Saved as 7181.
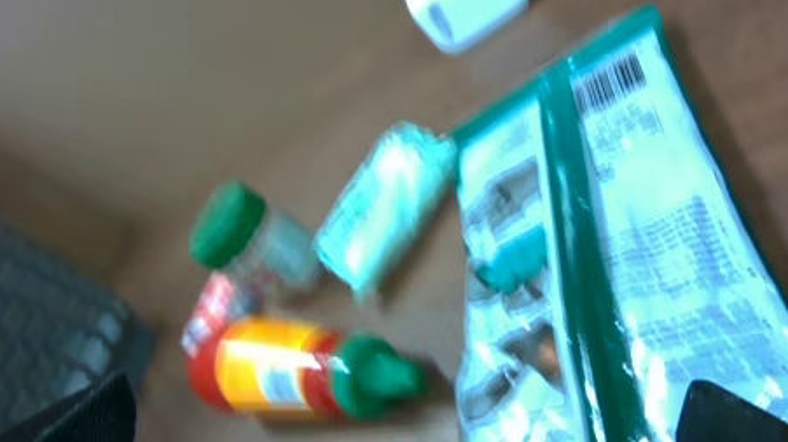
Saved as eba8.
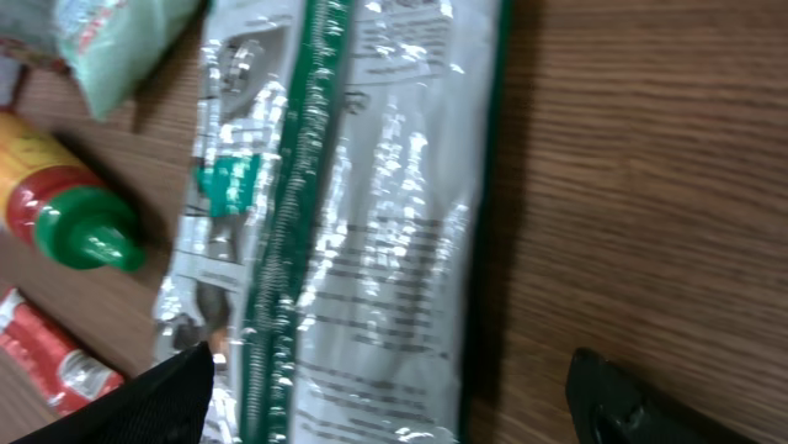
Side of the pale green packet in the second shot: left.
